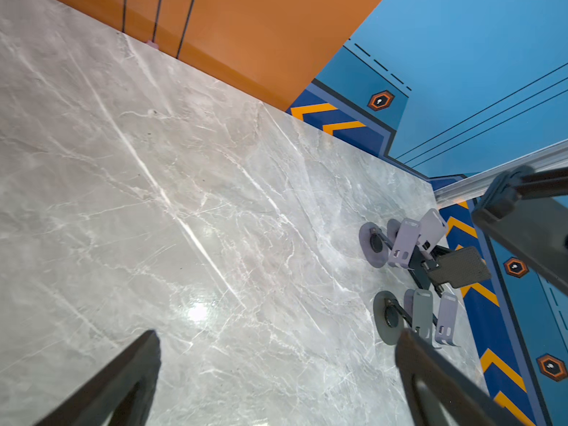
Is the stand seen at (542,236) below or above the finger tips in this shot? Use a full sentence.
The stand seen at (542,236) appears above the finger tips in the shot.
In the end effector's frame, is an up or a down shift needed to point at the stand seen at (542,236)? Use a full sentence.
To aim directly at the stand seen at (542,236), the end effector must shift, in its own frame, down.
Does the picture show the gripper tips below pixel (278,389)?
No.
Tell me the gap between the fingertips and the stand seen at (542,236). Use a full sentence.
Measured at the fingertips, my distance to the stand seen at (542,236) is 0.233 metres.
